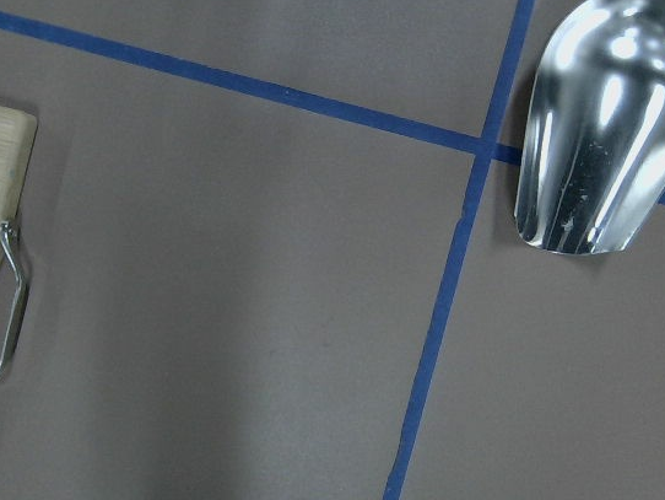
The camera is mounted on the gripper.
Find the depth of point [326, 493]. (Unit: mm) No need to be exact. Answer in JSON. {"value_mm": 354}
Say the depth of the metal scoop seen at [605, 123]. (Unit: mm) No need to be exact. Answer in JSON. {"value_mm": 324}
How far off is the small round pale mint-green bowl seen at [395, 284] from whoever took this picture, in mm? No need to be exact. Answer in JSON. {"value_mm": null}
